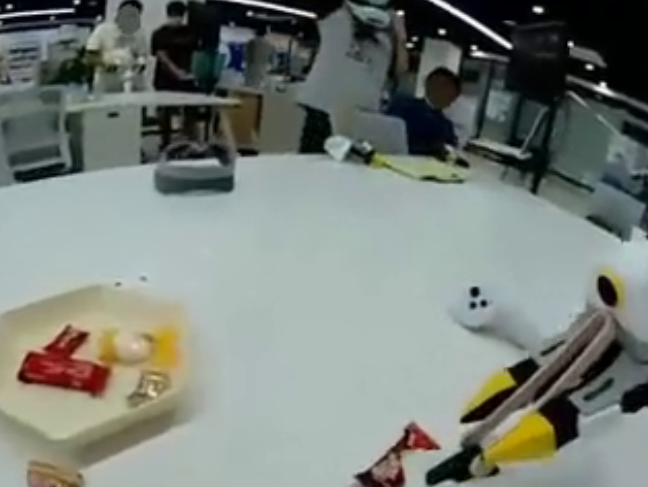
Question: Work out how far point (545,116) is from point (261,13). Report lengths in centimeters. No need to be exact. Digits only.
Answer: 486

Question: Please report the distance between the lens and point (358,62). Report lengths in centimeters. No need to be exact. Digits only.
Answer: 156

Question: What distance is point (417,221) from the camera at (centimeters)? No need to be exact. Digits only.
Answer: 92

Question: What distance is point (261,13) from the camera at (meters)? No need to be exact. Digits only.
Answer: 5.44

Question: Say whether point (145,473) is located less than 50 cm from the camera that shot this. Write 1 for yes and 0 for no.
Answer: 1

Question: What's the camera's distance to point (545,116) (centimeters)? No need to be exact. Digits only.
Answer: 175

